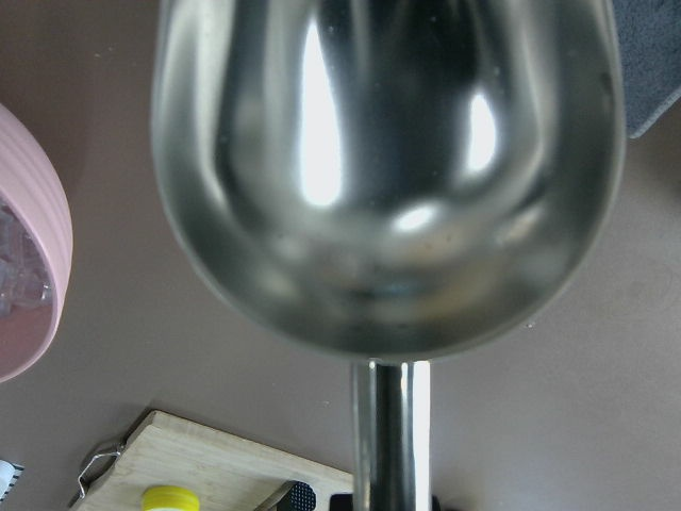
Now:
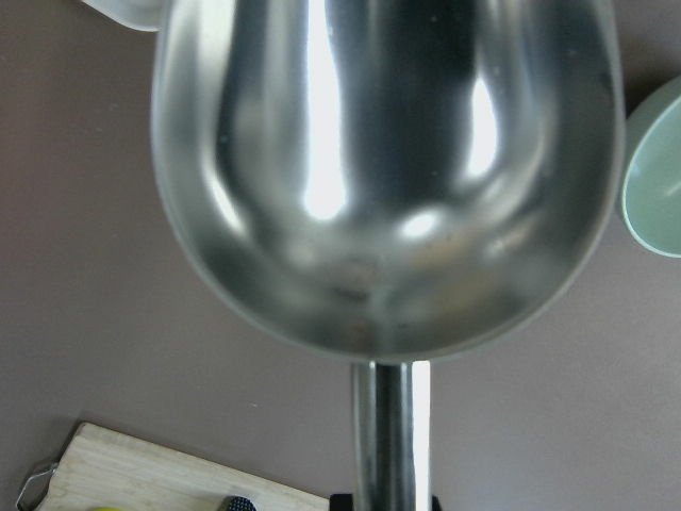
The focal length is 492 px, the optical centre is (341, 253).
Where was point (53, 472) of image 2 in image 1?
[120, 453]
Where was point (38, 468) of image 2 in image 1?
[102, 448]
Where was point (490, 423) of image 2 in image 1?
[553, 426]
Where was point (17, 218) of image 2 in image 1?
[108, 218]
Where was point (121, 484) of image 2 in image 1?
[186, 467]
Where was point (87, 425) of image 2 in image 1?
[158, 413]
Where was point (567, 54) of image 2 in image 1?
moved
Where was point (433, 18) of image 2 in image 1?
moved
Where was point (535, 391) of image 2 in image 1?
[606, 401]
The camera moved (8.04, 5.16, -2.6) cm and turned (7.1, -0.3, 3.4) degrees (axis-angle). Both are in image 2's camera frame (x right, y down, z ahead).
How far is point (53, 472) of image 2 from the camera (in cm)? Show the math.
In image 1: (120, 453)
Lens distortion: small
Corrected for the turn = (120, 453) rotated by (-7.1, 0.3, -3.4) degrees = (124, 541)
Shift in x = 124 - 53 = 71 px
Pixels from centre = 124 - 341 = -217 px
Depth = (focal length * move right - pixels from centre * move ahead) / shift = (492 * 8.04 - (-217) * (-2.6)) / 71 = (3955.68 - 564.2) / 71 = 3391.48 / 71 = 47.8 cm
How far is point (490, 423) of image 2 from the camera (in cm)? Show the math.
In image 1: (553, 426)
Lens distortion: small
Corrected for the turn = (553, 426) rotated by (-7.1, 0.3, -3.4) degrees = (580, 484)
Shift in x = 580 - 490 = 90 px
Pixels from centre = 580 - 341 = 239 px
Depth = (focal length * move right - pixels from centre * move ahead) / shift = (492 * 8.04 - 239 * (-2.6)) / 90 = (3955.68 - (-621.4)) / 90 = 4577.08 / 90 = 50.9 cm
